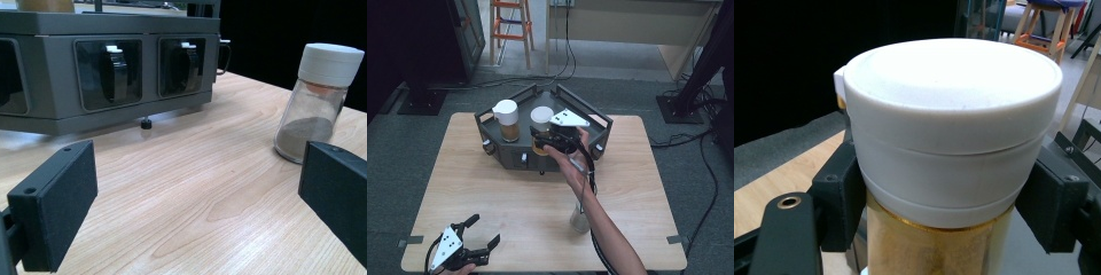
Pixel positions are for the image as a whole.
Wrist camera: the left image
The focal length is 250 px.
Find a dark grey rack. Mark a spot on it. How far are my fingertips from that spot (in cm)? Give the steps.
Where the fingertips would meet: at (196, 154), depth ≈ 11.4 cm
Dark grey rack: at (76, 73), depth ≈ 26.4 cm
Forward = object depth - fingertip depth = 26.4 - 11.4 = 15.0 cm
Right of the fingertips ≈ -11.5 cm
Down from the fingertips ≈ -7.6 cm
Straight-line distance = √(forward² + right² + down²) = √(15.0² + (-11.5)² + (-7.6)²) = 20.4 cm
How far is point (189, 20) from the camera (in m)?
0.32
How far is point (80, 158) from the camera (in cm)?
8.7
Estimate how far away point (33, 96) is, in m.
0.26
